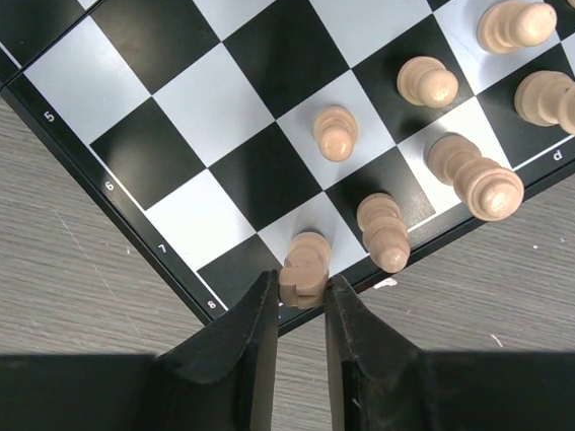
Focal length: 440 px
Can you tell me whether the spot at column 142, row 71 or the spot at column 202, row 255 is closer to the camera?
the spot at column 142, row 71

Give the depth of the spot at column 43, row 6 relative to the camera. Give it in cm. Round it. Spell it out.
fifteen centimetres

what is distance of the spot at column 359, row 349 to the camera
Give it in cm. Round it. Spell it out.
eight centimetres

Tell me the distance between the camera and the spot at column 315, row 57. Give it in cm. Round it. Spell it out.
fifteen centimetres

